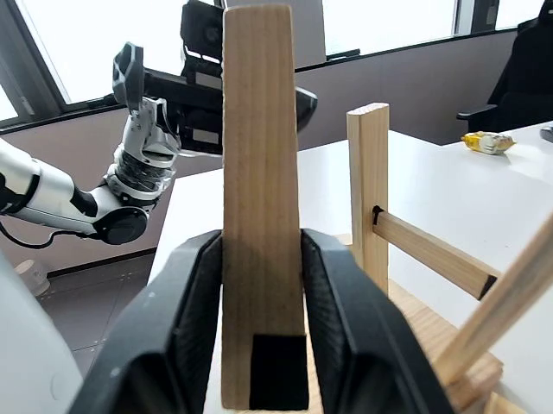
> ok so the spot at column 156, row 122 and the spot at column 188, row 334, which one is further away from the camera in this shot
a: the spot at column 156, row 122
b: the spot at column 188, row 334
a
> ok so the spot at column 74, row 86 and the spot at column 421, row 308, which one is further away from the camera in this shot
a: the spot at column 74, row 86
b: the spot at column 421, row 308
a
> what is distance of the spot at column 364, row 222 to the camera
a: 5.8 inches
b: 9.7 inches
b
